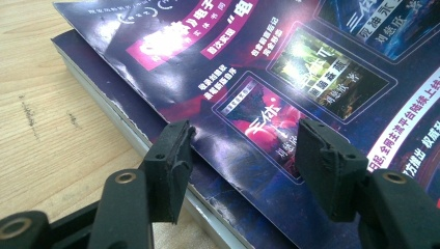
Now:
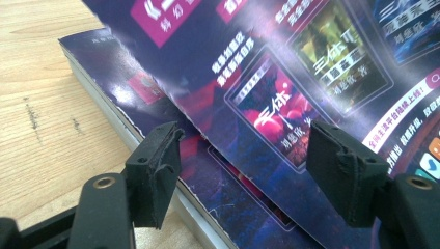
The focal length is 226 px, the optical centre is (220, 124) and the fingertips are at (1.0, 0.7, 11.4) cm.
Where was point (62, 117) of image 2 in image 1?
[59, 113]
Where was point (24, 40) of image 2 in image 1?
[17, 40]
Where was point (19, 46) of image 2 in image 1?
[12, 45]
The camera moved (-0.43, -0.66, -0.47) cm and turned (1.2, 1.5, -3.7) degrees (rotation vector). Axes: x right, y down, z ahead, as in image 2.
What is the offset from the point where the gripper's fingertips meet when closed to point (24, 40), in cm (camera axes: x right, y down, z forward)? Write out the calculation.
Same point in image 1: (17, 40)
Lens distortion: small
Without the rotation = (17, 40) rotated by (-1.2, -1.5, 3.7) degrees = (14, 30)
Shift in x = 14 - 24 = -10 px
Pixels from centre = 14 - 220 = -206 px
Depth = (focal length · move right - pixels from centre · move ahead) / shift = (226 · (-0.43) - (-206) · (-0.47)) / (-10) = (-97.18 - 96.82) / (-10) = -194 / (-10) = 19.4 cm
Right of the camera ≈ -17.0 cm
Down from the camera ≈ -7.3 cm
From the fingertips = (right, down, depth) - fingertips = (-17.0, -7.3, 19.4) - (1.0, 0.7, 11.4) = (-18.0, -8.0, 8.0) cm
Between the fingers? no
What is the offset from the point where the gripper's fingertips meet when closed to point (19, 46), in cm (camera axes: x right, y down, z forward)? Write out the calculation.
Same point in image 1: (12, 45)
Lens distortion: small
Without the rotation = (12, 45) rotated by (-1.2, -1.5, 3.7) degrees = (8, 35)
Shift in x = 8 - 19 = -11 px
Pixels from centre = 8 - 220 = -212 px
Depth = (focal length · move right - pixels from centre · move ahead) / shift = (226 · (-0.43) - (-212) · (-0.47)) / (-11) = (-97.18 - 99.64) / (-11) = -196.82 / (-11) = 17.9 cm
Right of the camera ≈ -16.1 cm
Down from the camera ≈ -6.3 cm
From the fingertips = (right, down, depth) - fingertips = (-16.1, -6.3, 17.9) - (1.0, 0.7, 11.4) = (-17.1, -7.0, 6.5) cm
Between the fingers? no
